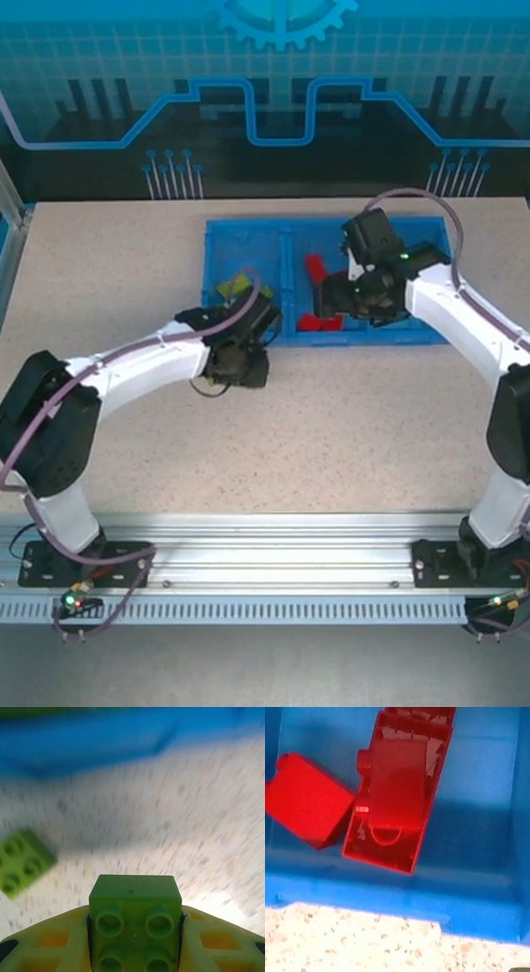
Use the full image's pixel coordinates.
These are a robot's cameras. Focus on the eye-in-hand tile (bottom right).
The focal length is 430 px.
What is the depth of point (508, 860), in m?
0.206
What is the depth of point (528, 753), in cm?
18.6
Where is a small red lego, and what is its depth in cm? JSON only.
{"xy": [307, 798], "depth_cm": 20.2}
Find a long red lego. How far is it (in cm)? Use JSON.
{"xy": [399, 788], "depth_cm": 16.7}
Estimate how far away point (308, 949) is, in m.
0.242
